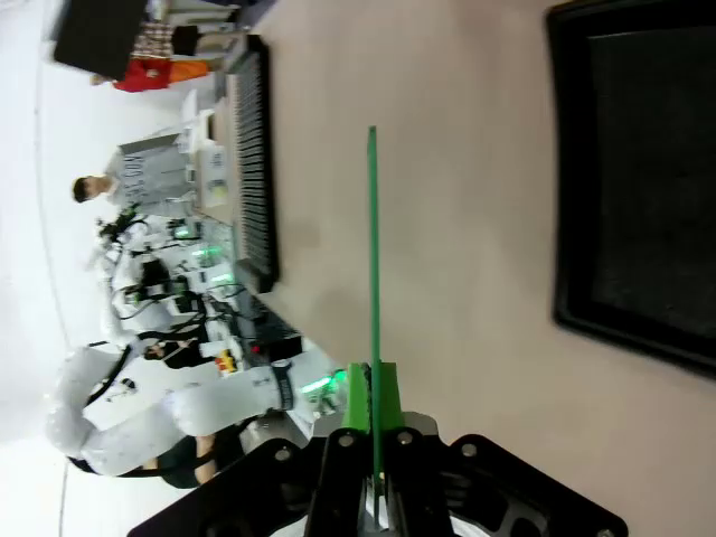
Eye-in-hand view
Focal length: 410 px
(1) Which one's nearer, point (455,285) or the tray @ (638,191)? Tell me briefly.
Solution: Between point (455,285) and the tray @ (638,191), the one more in the foreground is the tray @ (638,191).
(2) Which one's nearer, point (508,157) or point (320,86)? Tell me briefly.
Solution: Between point (508,157) and point (320,86), the one more in the foreground is point (508,157).
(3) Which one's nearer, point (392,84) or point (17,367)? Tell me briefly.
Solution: Between point (392,84) and point (17,367), the one more in the foreground is point (392,84).
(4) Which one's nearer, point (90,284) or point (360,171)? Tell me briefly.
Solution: Between point (90,284) and point (360,171), the one more in the foreground is point (360,171).
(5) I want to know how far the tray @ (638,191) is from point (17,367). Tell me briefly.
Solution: The straight-line distance between the tray @ (638,191) and point (17,367) is 5844 mm.
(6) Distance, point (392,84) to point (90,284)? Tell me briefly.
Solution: The vector from point (392,84) to point (90,284) has a length of 5028 mm.
